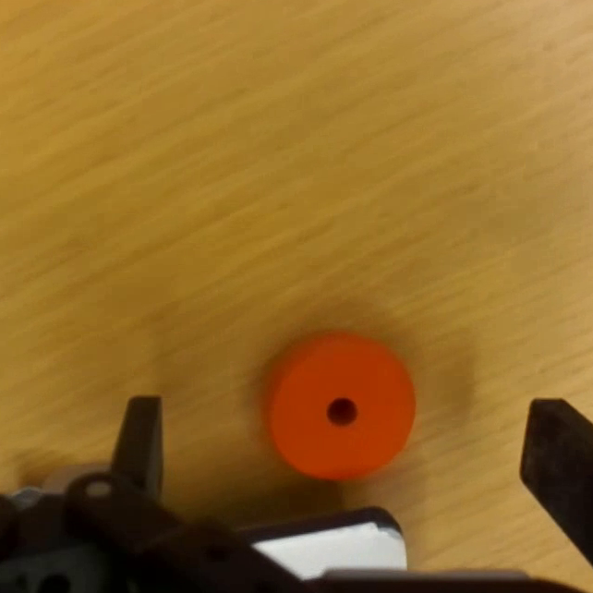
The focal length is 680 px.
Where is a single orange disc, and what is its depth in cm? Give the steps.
Location: (308, 425)
Endpoints: (261, 405), (416, 405)
Apparent size = 416 − 261 = 155 px
Physical size ≈ 3.8 cm
Distance = focal length × physical size / apparent size = 680 × 3.8 / 155 = 16.7 cm
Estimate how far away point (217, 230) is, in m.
0.159
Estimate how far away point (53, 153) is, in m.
0.152
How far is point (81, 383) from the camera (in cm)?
16.8
